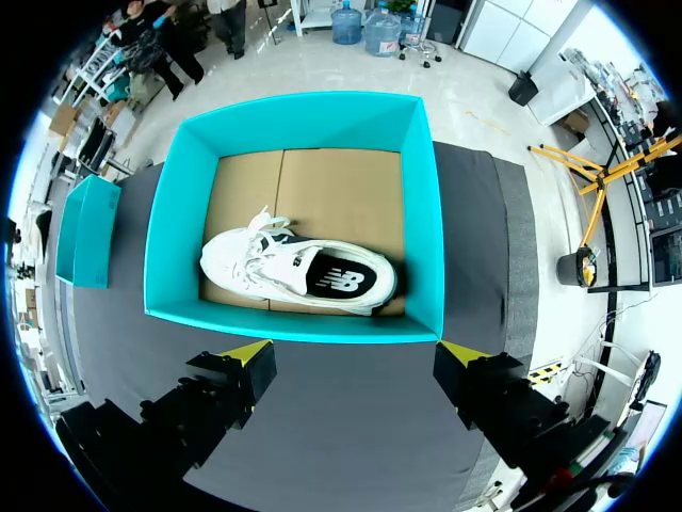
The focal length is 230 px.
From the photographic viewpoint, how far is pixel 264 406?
12.48 inches

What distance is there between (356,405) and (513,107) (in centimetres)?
240.4

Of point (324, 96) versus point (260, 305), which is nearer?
point (324, 96)

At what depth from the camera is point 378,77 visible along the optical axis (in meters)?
1.27

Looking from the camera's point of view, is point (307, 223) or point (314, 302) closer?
point (314, 302)

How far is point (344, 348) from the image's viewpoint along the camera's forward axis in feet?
1.09

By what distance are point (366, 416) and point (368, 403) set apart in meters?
0.03

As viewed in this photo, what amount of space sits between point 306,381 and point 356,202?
0.30 m

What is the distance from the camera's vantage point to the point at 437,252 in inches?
8.36

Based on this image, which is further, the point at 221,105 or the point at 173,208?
the point at 221,105

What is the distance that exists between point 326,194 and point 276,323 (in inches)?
8.51

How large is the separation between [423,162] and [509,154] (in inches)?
61.84

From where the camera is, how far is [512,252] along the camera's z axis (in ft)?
1.16

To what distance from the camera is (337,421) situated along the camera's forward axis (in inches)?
12.51

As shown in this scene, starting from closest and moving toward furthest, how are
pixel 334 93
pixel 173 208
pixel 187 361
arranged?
pixel 334 93, pixel 173 208, pixel 187 361

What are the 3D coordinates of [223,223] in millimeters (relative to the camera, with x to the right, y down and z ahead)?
(-234, -69, 342)

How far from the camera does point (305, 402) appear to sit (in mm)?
321

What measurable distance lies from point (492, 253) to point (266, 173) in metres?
0.43

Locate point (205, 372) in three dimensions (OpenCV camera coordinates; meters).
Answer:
(-0.054, 0.039, 0.059)

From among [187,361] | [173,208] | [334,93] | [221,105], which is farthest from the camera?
[221,105]

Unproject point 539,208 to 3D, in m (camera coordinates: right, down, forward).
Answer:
(1.306, -0.385, 1.161)

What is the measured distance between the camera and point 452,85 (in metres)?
1.29

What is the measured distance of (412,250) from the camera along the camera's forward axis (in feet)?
0.99
